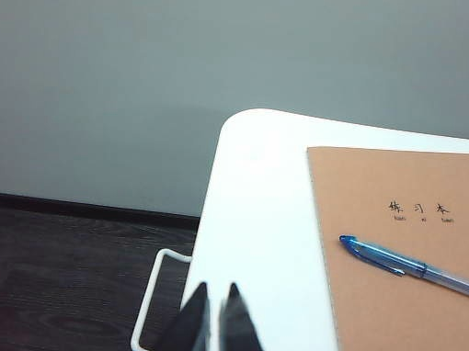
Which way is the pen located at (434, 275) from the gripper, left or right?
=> Right
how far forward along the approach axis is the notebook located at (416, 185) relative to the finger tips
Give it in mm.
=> About 263 mm
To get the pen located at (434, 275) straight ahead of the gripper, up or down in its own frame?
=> Down
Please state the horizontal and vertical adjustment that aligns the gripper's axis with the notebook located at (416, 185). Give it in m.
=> 0.16 m right, then 0.16 m down
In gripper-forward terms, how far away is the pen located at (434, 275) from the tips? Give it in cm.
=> About 16 cm
